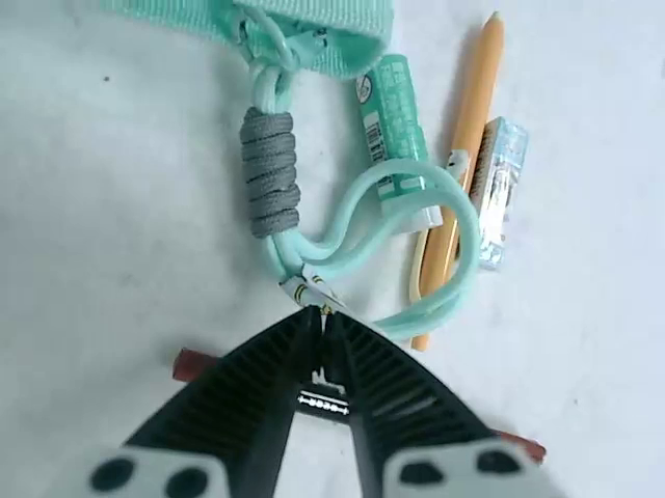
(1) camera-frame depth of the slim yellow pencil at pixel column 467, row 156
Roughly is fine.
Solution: about 17 centimetres
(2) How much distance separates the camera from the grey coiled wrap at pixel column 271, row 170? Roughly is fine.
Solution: about 13 centimetres
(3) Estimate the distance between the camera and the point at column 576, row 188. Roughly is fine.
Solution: about 21 centimetres
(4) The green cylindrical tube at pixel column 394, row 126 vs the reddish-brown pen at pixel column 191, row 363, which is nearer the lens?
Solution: the reddish-brown pen
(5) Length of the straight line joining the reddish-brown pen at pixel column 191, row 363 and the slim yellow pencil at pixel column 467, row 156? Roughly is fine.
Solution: about 12 centimetres
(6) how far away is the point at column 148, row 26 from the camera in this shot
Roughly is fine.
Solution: about 14 centimetres
